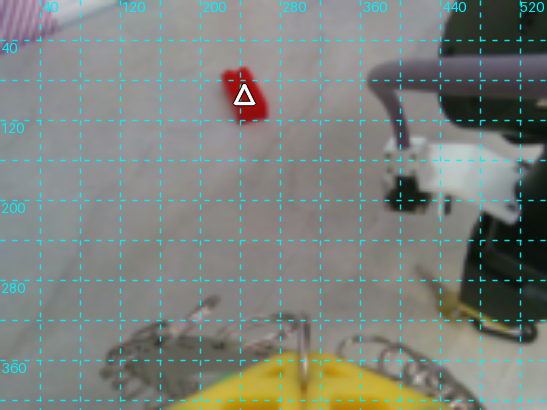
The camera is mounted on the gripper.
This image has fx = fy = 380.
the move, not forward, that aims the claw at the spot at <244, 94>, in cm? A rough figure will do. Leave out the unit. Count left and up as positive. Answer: [+6, +3]
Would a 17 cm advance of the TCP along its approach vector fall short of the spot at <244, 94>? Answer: yes
